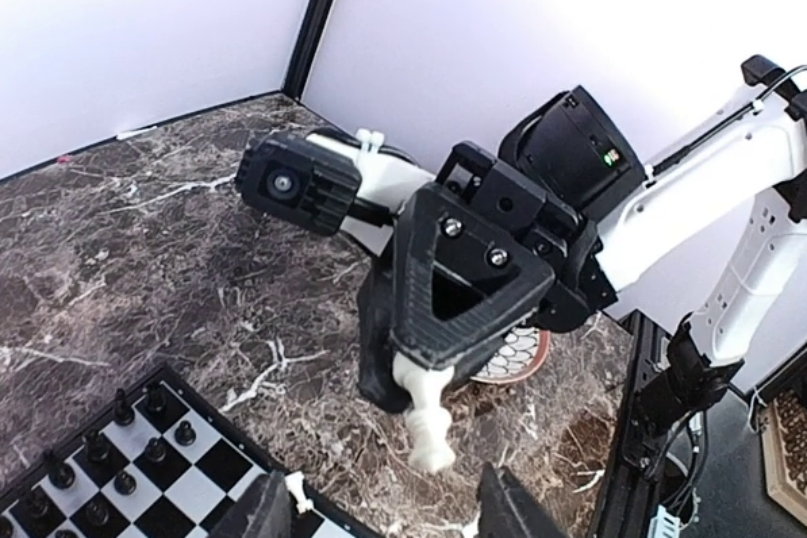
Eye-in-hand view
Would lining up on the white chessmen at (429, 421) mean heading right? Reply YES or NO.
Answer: YES
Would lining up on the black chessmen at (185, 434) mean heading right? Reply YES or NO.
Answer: NO
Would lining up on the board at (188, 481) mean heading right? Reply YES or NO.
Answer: NO
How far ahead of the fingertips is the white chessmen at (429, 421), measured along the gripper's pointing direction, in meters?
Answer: Around 0.033 meters forward.
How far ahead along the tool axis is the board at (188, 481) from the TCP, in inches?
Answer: Something like 4.8 inches.
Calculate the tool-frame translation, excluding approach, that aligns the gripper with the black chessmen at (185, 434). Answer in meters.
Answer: Shift 0.136 meters left and 0.154 meters down.
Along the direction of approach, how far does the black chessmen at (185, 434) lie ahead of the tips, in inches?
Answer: Still 5.9 inches.
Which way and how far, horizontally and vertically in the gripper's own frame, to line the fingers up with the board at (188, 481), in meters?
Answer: Go 0.130 meters left and 0.173 meters down.
